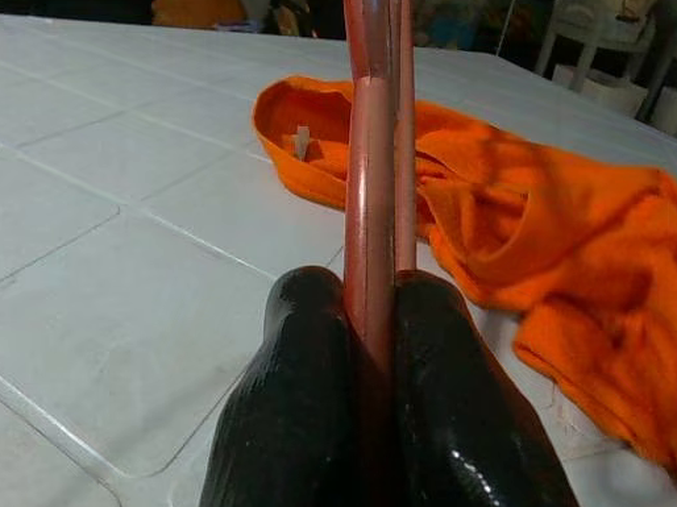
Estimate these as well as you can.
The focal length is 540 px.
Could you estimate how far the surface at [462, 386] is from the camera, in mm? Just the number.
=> 64
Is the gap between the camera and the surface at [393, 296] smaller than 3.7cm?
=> No
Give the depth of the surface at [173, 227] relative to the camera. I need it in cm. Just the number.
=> 27.1
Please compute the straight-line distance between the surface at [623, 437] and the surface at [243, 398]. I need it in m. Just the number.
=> 0.174
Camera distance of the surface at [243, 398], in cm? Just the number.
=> 6.4
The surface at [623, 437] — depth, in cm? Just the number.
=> 18.9
